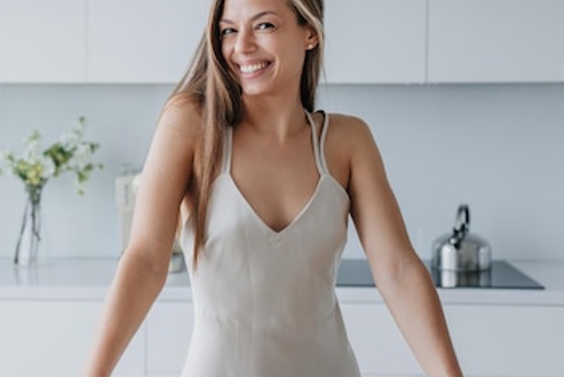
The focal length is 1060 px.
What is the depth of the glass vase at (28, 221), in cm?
322.5
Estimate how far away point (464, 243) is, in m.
3.023
